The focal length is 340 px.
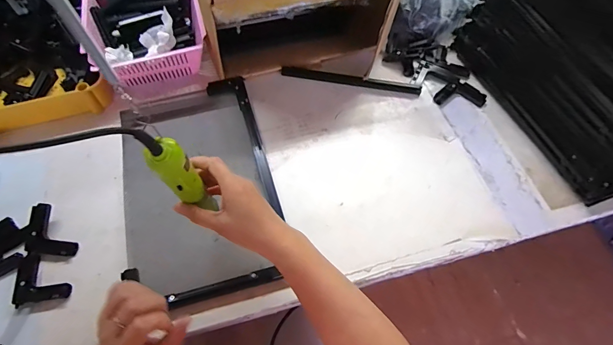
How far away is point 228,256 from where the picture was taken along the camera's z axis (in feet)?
1.716

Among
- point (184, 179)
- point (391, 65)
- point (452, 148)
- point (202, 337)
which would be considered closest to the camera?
point (184, 179)

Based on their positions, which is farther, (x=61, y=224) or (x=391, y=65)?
(x=391, y=65)

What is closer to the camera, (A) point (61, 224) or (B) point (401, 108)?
(A) point (61, 224)

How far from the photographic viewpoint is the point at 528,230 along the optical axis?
0.570 meters

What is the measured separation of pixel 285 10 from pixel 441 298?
1.079m

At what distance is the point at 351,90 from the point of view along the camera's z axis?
0.705 m

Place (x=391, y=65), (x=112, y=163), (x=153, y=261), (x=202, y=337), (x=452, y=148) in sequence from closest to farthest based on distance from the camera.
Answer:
(x=153, y=261) → (x=112, y=163) → (x=452, y=148) → (x=391, y=65) → (x=202, y=337)

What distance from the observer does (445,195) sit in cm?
59.4

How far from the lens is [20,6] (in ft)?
2.187

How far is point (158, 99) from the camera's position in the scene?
64.5 centimetres

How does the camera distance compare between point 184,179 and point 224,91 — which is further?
point 224,91

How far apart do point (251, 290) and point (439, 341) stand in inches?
37.43

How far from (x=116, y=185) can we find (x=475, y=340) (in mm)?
1227

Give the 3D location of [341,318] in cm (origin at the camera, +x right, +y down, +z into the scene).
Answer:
(3.7, 15.8, 36.4)

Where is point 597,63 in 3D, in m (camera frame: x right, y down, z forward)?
(0.432, -0.161, 0.555)

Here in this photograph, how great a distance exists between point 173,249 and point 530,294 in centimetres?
126.4

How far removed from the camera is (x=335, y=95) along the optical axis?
693mm

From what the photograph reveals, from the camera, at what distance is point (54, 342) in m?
0.432

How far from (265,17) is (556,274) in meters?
1.311

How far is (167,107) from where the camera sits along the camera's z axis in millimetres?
654

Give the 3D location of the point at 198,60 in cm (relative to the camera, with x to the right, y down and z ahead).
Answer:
(-21.1, -21.7, 65.8)

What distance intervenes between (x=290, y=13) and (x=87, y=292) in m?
0.565
